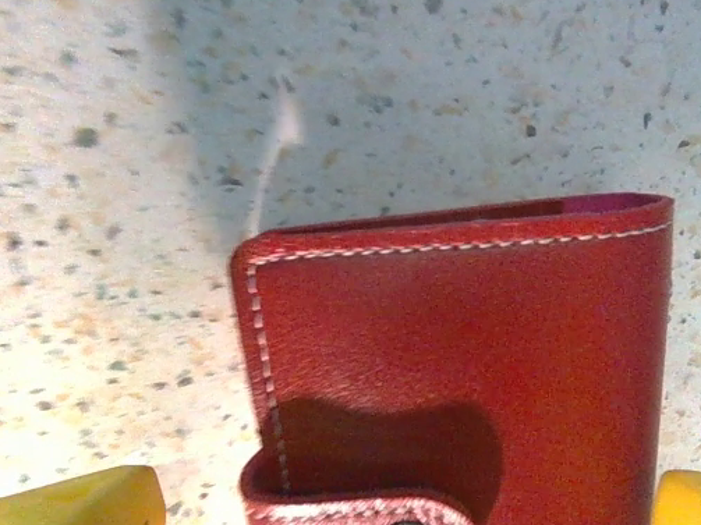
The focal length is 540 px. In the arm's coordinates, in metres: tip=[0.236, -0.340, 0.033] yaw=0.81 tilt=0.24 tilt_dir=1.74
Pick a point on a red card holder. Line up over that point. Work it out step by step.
Red card holder: at (496, 369)
Spot straight below the gripper: (405, 497)
Error right in the picture ≈ 0.015 m
Error up in the picture ≈ 0.023 m
Picture right, in the arm's axes = (cos(yaw), sin(yaw)) = (cos(0.81), sin(0.81)) = (0.689, 0.724)
Picture up, in the arm's axes = (-sin(yaw), cos(yaw)) = (-0.724, 0.689)
Move = error right * picture right + error up * picture up = 0.015 * (0.689, 0.724) + 0.023 * (-0.724, 0.689) = (-0.006, 0.027) m
Target = tip + move = (0.236, -0.340) + (-0.006, 0.027) = (0.230, -0.313) m
Length of the move = sqrt((-0.006)^2 + 0.027^2) = 0.028 m
Lined up to begin with (within 0.02 m)? 0.028 >= 0.02, so no
